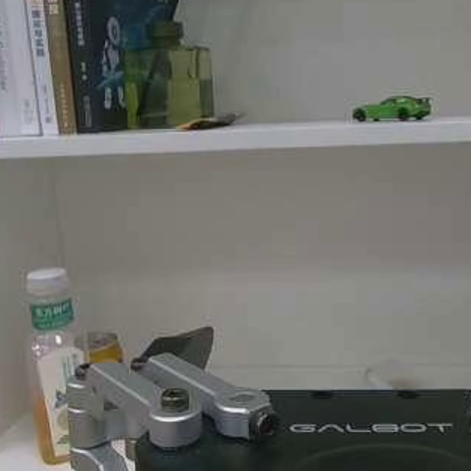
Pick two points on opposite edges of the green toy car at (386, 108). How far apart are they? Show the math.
True size ≈ 8.1 cm
Edge pixels: (353, 109), (431, 107)
Size in the image = √((431 − 353)² + (109 − 107)²) = 78 px
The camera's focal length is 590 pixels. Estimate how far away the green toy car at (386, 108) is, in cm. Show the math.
Distance from the camera = focal length × true size ÷ size in the image = 590 × 8.1 ÷ 78 = 61.3 cm
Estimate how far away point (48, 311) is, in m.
0.610
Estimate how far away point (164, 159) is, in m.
0.798
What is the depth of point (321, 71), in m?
0.763
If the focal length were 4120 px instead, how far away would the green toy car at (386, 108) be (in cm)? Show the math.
Distance from the camera = focal length × true size ÷ size in the image = 4120 × 8.1 ÷ 78 = 427.8 cm
